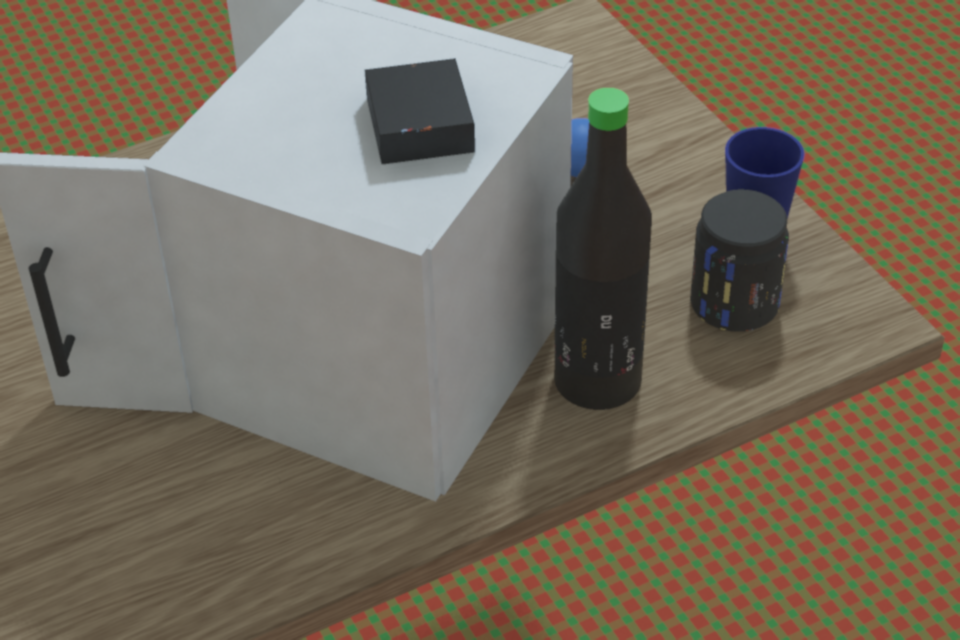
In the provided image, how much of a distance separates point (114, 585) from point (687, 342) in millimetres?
535

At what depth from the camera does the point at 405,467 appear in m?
1.425

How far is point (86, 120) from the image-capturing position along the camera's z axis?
3.138m

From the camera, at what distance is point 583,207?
1369 millimetres

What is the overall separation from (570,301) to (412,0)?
2.052 metres

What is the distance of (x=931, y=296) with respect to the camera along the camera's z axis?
2776 millimetres

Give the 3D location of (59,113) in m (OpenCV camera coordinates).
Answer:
(-0.750, -0.368, 3.154)

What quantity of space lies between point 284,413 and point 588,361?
0.254m

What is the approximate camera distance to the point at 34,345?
61.95 inches

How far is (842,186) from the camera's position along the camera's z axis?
296.8 cm

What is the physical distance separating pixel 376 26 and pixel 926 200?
1707 mm

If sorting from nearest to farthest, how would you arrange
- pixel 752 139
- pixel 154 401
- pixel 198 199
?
1. pixel 198 199
2. pixel 154 401
3. pixel 752 139

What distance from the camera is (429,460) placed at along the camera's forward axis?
1.403m

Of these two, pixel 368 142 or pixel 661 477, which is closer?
pixel 368 142

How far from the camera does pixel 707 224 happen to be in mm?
1511

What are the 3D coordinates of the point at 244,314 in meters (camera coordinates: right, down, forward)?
(-0.185, -0.004, 1.389)

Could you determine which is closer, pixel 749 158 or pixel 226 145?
pixel 226 145

